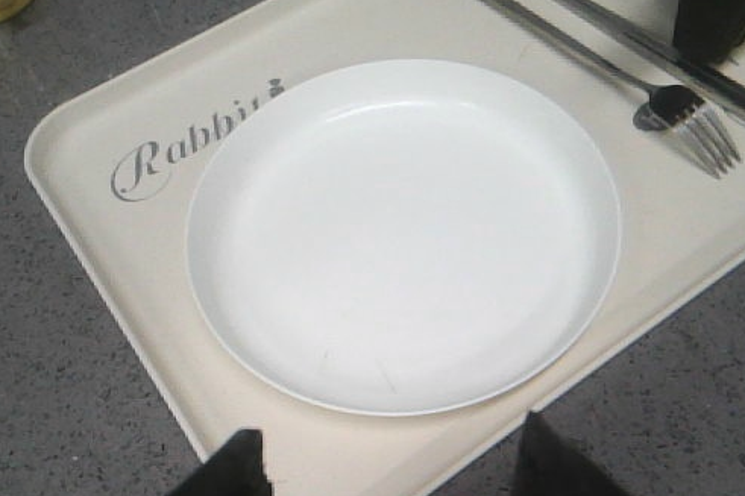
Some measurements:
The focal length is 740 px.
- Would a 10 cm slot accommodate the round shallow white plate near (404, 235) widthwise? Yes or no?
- No
